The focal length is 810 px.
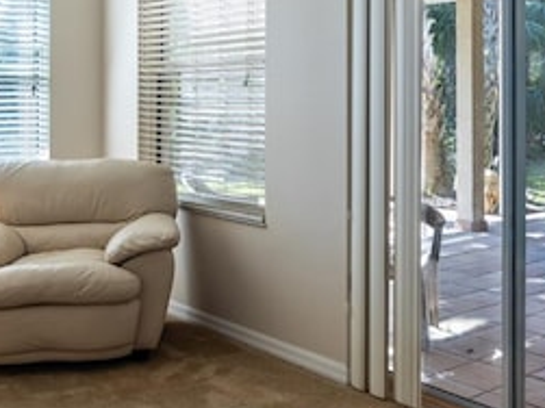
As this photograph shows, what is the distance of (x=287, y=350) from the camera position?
383 cm

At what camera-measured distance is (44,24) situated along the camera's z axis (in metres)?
5.00

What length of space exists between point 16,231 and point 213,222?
97 centimetres

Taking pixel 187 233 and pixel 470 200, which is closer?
pixel 470 200

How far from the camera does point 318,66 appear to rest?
356cm

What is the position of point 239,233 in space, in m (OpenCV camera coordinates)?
(-0.16, 0.14, 4.14)

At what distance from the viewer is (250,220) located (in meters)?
4.05

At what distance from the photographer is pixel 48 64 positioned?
503cm

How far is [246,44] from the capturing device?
4041mm

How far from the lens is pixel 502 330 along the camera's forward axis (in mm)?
2931

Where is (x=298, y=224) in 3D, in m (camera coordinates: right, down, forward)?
(0.12, 0.09, 3.77)

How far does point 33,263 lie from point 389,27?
1.88 meters

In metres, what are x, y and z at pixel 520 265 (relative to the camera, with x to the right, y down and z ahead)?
(0.88, 0.22, 2.85)

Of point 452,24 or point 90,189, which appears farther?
point 90,189

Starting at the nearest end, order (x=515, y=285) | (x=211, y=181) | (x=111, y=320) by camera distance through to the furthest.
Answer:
(x=515, y=285) → (x=111, y=320) → (x=211, y=181)

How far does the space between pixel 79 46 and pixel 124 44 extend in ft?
1.14

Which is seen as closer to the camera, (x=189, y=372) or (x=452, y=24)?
(x=452, y=24)

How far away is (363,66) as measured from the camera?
330 cm

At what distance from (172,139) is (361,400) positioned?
2.00m

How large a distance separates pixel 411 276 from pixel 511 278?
452mm

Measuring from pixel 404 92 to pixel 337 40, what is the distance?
459 millimetres

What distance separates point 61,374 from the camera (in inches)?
144

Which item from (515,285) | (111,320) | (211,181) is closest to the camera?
(515,285)
